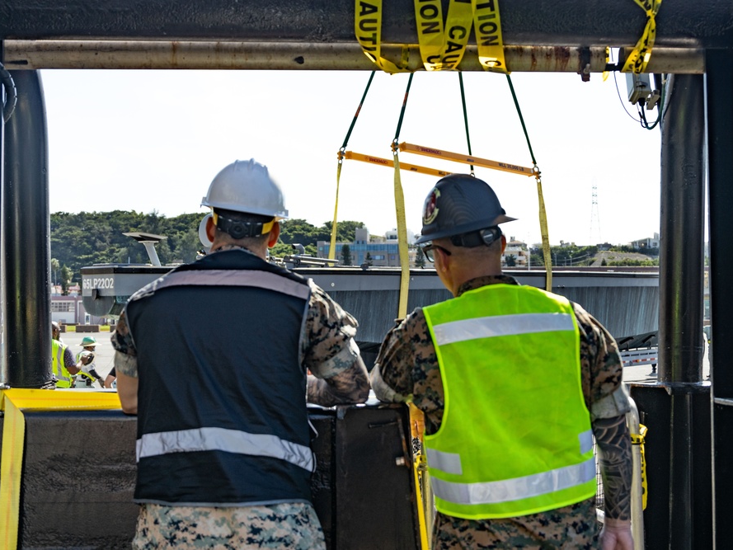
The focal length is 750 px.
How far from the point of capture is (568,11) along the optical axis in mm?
3202

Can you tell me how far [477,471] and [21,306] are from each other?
2659 millimetres

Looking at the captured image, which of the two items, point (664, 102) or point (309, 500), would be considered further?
point (664, 102)

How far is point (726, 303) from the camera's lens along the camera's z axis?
10.9ft

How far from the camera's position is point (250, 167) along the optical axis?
102 inches

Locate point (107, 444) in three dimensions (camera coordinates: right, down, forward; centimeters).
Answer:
(-105, 69, 306)

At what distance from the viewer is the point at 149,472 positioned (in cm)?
232

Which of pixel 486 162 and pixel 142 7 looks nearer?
pixel 142 7

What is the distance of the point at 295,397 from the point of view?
2.34 meters

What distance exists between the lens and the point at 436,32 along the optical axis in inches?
125

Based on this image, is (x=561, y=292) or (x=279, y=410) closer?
(x=279, y=410)

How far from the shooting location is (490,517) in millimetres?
2242

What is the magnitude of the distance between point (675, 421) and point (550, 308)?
207 centimetres

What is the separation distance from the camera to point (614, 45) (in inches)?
129

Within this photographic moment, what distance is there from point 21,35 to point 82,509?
1.99 m

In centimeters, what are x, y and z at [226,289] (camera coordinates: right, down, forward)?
(-43, 5, 231)

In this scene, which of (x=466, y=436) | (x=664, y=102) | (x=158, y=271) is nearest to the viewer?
(x=466, y=436)

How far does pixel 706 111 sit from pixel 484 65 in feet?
3.47

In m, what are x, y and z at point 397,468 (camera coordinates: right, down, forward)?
(0.12, 0.77, 2.98)

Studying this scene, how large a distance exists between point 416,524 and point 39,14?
261cm

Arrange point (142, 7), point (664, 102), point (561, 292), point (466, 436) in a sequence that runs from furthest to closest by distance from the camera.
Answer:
point (561, 292), point (664, 102), point (142, 7), point (466, 436)

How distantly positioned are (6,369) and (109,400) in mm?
983

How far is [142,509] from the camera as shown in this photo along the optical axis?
2.36 m
